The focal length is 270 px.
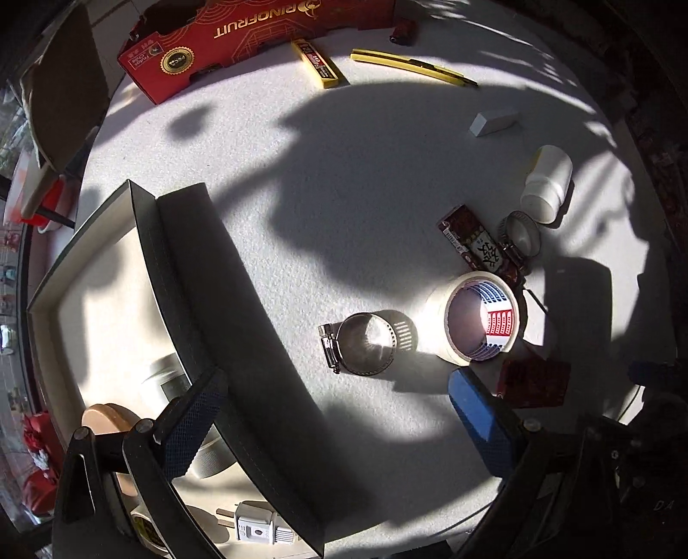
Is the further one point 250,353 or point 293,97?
point 293,97

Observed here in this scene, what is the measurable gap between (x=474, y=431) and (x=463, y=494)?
0.120 meters

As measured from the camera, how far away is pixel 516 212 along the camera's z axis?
15.2cm

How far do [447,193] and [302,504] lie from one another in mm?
231

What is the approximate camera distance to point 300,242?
0.157 metres

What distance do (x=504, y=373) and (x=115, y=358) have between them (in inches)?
10.98

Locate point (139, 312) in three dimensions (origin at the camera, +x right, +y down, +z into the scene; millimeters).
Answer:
(-141, 14, 149)

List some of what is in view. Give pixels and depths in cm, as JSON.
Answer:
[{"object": "tape roll", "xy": [477, 320], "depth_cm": 15.0}]

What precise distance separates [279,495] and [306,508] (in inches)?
1.21

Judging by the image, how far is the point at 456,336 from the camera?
149mm

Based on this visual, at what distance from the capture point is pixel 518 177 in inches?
6.30

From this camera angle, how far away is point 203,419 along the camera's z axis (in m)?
0.081

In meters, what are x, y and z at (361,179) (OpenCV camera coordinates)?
(0.016, -0.074, 0.161)

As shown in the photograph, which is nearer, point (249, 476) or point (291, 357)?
point (249, 476)

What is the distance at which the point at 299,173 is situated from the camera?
16.3 cm

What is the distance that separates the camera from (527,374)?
0.136 metres

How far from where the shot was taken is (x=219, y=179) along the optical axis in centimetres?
16.4

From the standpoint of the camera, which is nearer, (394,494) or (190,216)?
(394,494)
